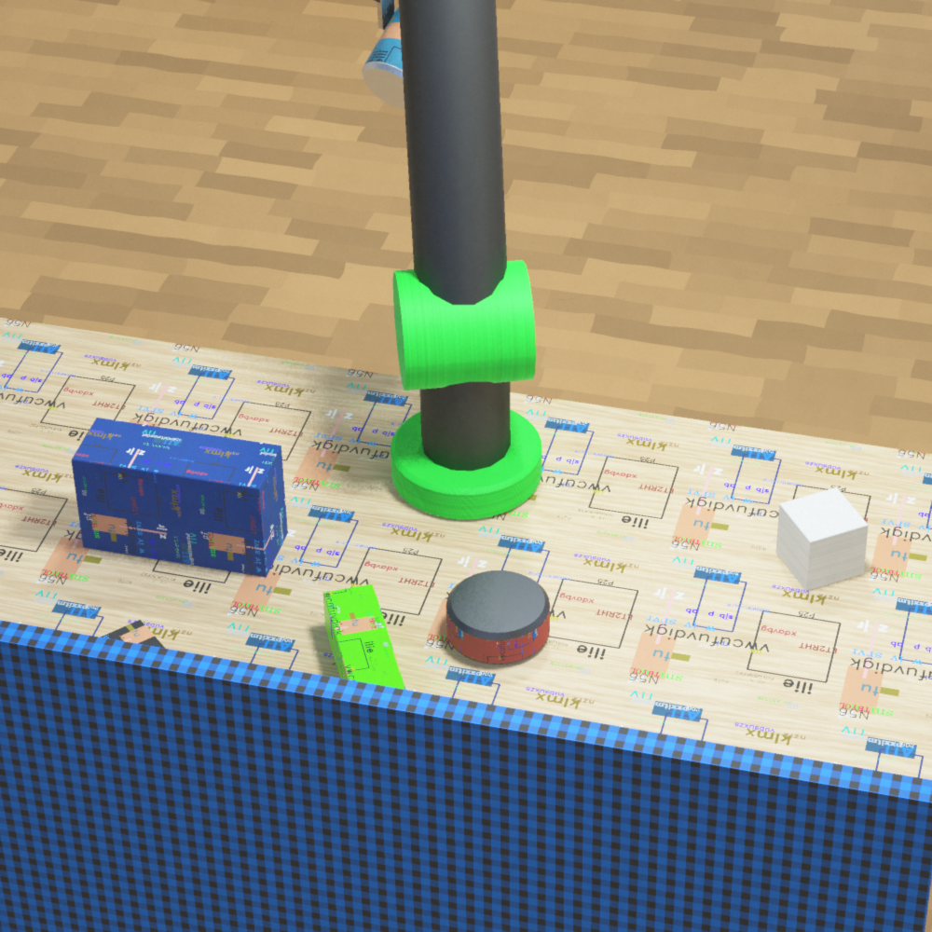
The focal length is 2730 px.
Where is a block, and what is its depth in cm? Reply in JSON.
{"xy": [821, 539], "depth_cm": 225.7}
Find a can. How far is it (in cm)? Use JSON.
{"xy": [498, 617], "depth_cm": 221.6}
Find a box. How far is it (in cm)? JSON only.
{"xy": [181, 496], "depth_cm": 228.0}
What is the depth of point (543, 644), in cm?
223.4
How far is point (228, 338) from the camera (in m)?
3.750
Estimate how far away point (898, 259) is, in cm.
387.1
